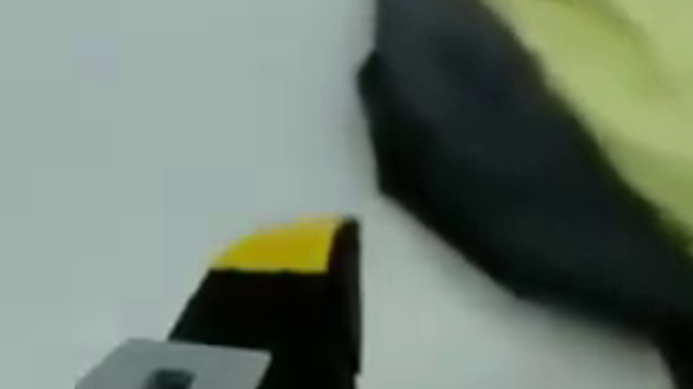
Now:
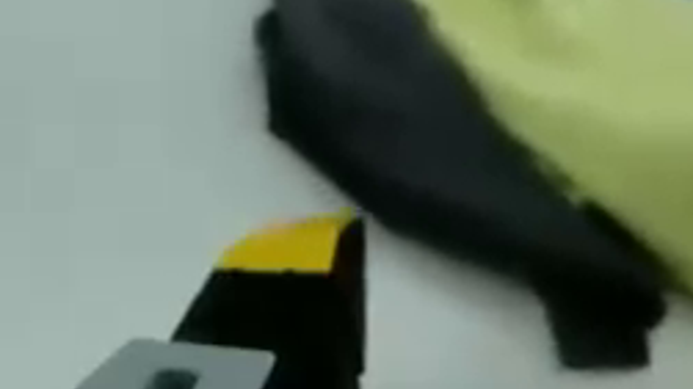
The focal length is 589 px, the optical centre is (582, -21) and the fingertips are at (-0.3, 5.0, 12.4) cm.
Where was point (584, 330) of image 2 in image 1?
out of view
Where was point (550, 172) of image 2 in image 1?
[672, 226]
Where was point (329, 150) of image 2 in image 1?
[445, 210]
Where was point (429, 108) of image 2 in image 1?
[543, 160]
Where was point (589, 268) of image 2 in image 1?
out of view
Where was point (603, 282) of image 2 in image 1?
out of view
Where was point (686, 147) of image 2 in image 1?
out of view
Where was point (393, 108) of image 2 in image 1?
[507, 161]
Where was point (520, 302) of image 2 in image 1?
[642, 359]
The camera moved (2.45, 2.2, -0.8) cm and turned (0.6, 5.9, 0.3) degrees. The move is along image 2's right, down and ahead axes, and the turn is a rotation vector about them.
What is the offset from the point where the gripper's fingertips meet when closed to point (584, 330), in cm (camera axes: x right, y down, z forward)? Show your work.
In image 1: out of view, so can't triangulate
Depth by eye ≈ 18.1 cm
Right of the camera ≈ 0.1 cm
Down from the camera ≈ 12.4 cm
Offset = (right, down, depth) − fingertips = (0.1, 12.4, 18.1) − (-0.3, 5.0, 12.4) = (0.4, 7.4, 5.7) cm
Between the fingers? no
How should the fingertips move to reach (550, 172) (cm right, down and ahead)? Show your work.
In image 1: (672, 226)
Lens distortion: too large to triangulate
Depth by eye ≈ 21.5 cm
Right of the camera ≈ -1.2 cm
Down from the camera ≈ 7.3 cm
Offset = (right, down, depth) − fingertips = (-1.2, 7.3, 21.5) − (-0.3, 5.0, 12.4) = (-0.9, 2.3, 9.1) cm
Between the fingers? no
